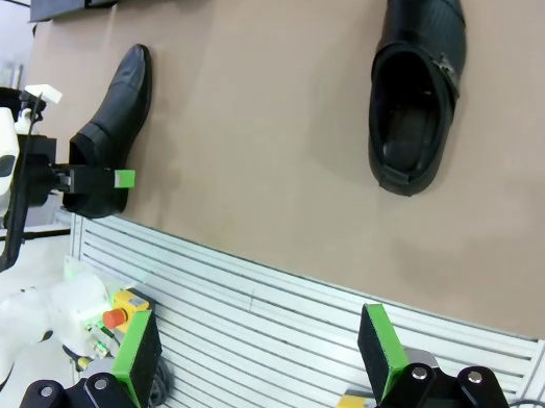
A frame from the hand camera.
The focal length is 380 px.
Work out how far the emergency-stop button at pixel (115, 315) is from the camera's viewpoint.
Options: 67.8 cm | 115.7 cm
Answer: 67.8 cm
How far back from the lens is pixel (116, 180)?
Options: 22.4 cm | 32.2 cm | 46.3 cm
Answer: 46.3 cm
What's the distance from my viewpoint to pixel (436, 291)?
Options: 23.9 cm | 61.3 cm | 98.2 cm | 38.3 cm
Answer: 38.3 cm
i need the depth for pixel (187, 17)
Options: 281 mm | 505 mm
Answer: 505 mm
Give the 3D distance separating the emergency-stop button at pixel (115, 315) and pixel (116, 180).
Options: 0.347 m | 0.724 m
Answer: 0.347 m
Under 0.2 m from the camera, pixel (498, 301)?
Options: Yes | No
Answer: No
